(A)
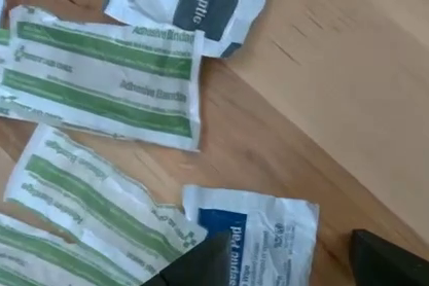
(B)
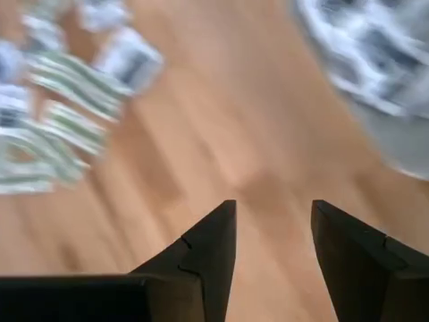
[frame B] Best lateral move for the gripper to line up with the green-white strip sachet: left.
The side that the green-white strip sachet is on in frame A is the left.
